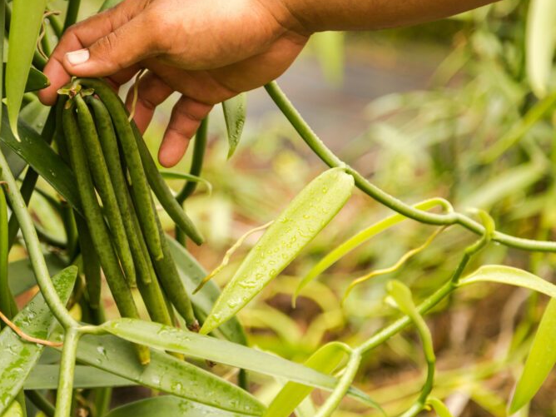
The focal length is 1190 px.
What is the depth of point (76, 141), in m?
0.855
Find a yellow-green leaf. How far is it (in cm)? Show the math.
Position in the image: (282, 242)
Edge pixels: (202, 331), (345, 172)
Span in the image = √((345 - 202)² + (331 - 172)²) = 214 px
Physical span ≈ 14.9 cm
Depth = focal length · physical span / span in the image = 1190 · 14.9 / 214 = 82.9 cm
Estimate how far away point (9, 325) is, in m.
0.768
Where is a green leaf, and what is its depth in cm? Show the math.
Position in the image: (216, 350)
Edge pixels: (104, 324), (336, 383)
Span in the image = √((336 - 104)² + (383 - 324)²) = 239 px
Physical span ≈ 14.9 cm
Depth = focal length · physical span / span in the image = 1190 · 14.9 / 239 = 74.2 cm
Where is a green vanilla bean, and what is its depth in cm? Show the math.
Position in the image: (96, 217)
Edge pixels: (63, 111), (126, 315)
Span in the image = √((126 - 63)² + (315 - 111)²) = 214 px
Physical span ≈ 15.3 cm
Depth = focal length · physical span / span in the image = 1190 · 15.3 / 214 = 85.1 cm
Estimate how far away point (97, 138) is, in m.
0.849
